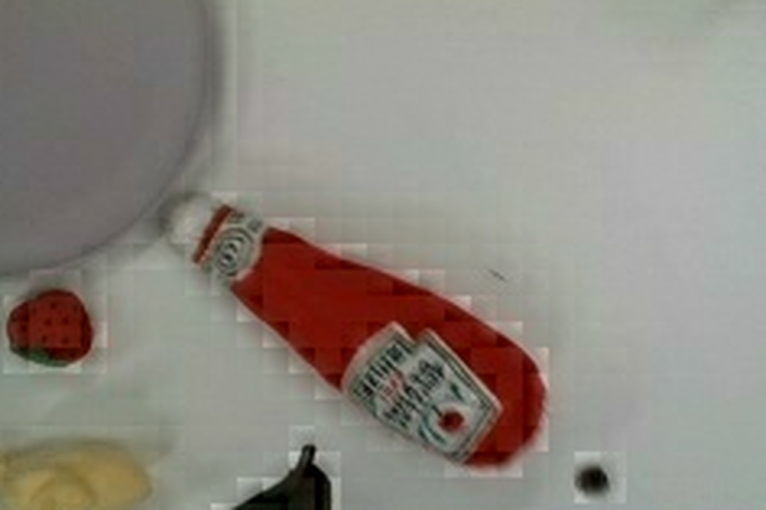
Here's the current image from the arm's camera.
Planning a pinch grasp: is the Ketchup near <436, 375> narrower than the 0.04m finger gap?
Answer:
No.
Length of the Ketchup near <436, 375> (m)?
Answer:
0.225m.
